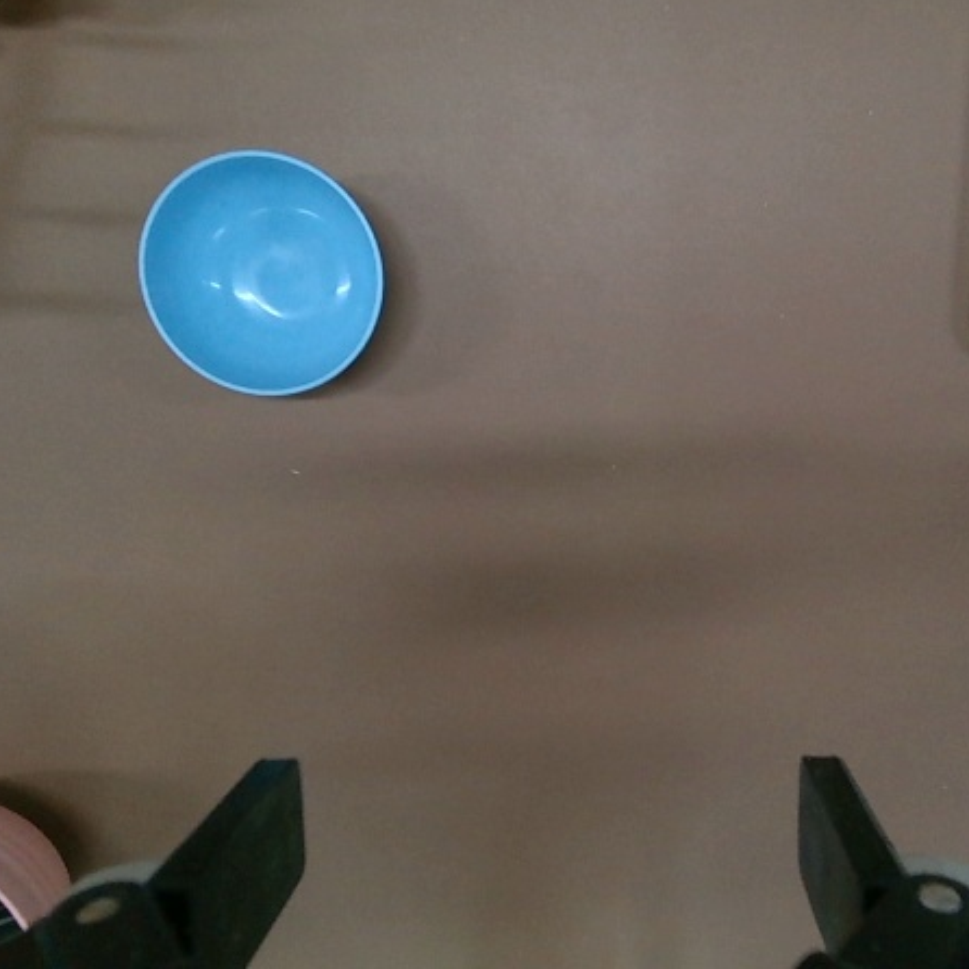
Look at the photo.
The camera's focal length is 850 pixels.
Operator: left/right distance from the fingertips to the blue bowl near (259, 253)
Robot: 198 millimetres left.
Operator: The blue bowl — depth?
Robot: ~503 millimetres.
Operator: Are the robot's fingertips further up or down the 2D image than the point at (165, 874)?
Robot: Up.
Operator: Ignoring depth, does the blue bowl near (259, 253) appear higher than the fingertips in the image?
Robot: Yes.
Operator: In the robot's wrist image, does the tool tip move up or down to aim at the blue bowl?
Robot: Up.
